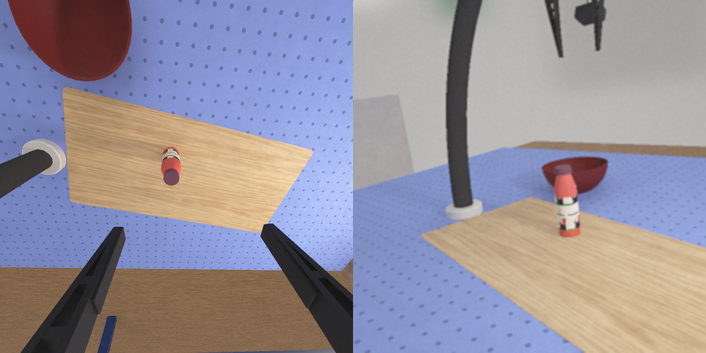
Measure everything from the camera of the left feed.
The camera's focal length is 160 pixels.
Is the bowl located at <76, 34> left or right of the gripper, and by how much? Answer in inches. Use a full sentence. With respect to the gripper tips, the lateral displacement of the bowl located at <76, 34> is 7.5 in left.
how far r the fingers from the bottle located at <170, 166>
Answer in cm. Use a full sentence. Right now, the bottle located at <170, 166> is 22.8 cm from the gripper tips.
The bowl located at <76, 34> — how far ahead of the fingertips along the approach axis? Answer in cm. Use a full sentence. The bowl located at <76, 34> lies ahead of the gripper tips, along the gripper axis, by 32.1 cm.
